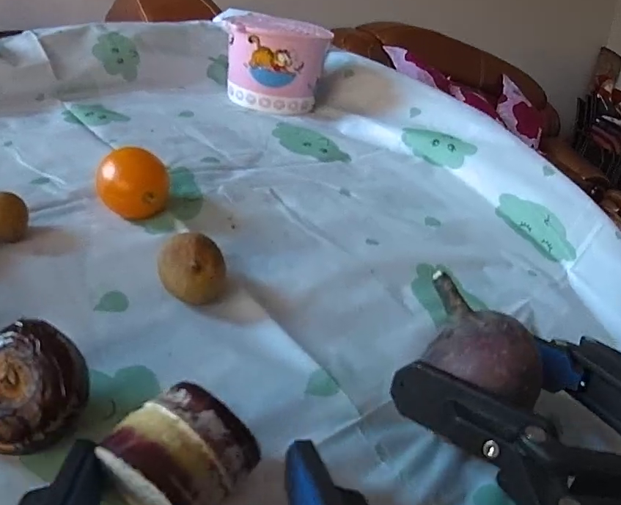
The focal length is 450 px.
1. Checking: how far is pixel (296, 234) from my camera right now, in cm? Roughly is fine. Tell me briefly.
From the lens, pixel (296, 234) is about 23 cm away.
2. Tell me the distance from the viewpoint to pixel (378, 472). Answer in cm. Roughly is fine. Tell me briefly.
The distance between the lens and pixel (378, 472) is 13 cm.
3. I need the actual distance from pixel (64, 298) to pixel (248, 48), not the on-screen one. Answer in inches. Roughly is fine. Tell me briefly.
The straight-line distance between pixel (64, 298) and pixel (248, 48) is 12 in.
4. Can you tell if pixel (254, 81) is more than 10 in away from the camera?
yes
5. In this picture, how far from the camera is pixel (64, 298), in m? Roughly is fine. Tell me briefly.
Measured from the camera, pixel (64, 298) is 0.15 m away.
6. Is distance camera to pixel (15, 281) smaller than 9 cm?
no
